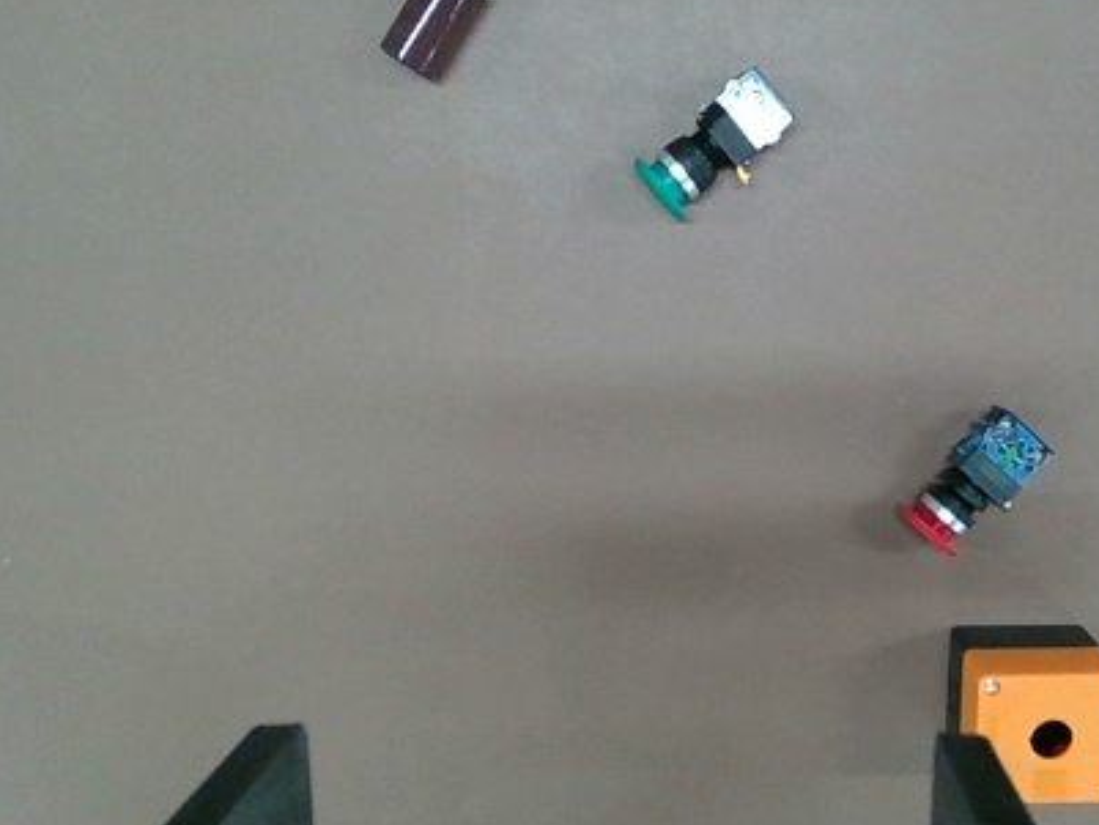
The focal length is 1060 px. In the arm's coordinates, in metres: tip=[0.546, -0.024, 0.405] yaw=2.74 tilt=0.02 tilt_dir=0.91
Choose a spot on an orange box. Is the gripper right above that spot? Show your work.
Orange box: pixel (1045, 719)
Spot straight below the gripper: (676, 379)
Error right in the picture ~ 0.185 m
Error up in the picture ~ -0.168 m
Picture right, in the arm's axes = (cos(yaw), sin(yaw)) = (cos(2.74), sin(2.74)) = (-0.920, 0.391)
Picture up, in the arm's axes = (-sin(yaw), cos(yaw)) = (-0.391, -0.920)
Move = error right * picture right + error up * picture up = 0.185 * (-0.920, 0.391) + (-0.168) * (-0.391, -0.920) = (-0.105, 0.227) m
New position = tip + move = (0.546, -0.024) + (-0.105, 0.227) = (0.441, 0.203) m
Distance to move = sqrt((-0.105)**2 + 0.227**2) = 0.250 m
Lined up (within 0.02 m)? 0.250 >= 0.02, so no
